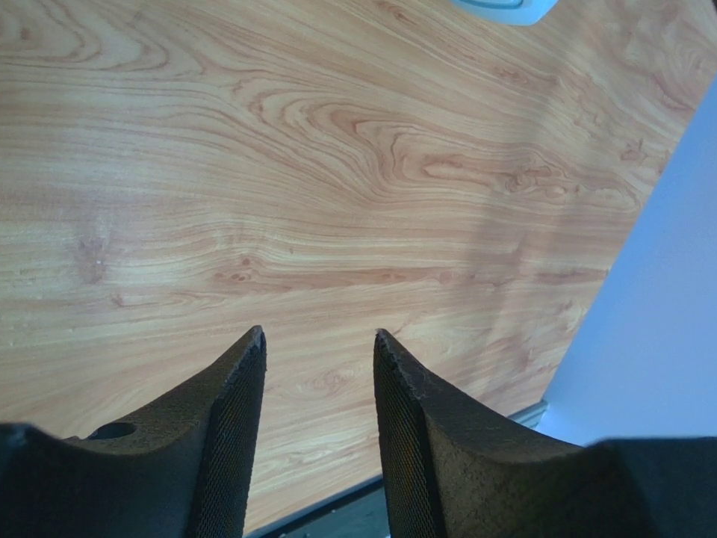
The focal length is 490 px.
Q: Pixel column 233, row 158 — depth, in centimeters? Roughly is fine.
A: about 26 cm
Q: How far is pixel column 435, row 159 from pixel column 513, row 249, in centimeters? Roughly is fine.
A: about 20 cm
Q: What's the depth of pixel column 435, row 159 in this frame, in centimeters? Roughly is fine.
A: about 38 cm
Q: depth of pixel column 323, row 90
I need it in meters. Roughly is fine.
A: about 0.28 m
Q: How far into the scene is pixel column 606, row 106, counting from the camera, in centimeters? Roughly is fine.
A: about 53 cm
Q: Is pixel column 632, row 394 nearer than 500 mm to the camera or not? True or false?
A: false
